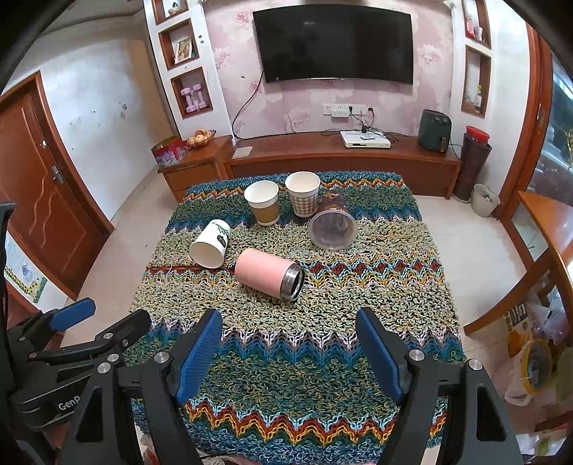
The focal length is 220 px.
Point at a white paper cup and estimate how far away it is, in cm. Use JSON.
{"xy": [207, 250], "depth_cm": 39.9}
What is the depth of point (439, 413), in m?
0.202
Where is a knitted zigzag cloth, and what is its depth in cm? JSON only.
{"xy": [289, 391], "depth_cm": 27.2}
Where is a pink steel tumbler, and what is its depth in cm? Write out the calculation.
Pixel: (277, 277)
Edges: (263, 292), (275, 255)
Size in pixels = sqrt((275 - 263)^2 + (292 - 255)^2) = 39 px
Physical size: about 6.1 cm
Distance = focal length * physical size / size in pixels = 220 * 6.1 / 39 = 34.4 cm
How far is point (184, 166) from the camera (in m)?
1.309
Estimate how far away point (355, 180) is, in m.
0.566
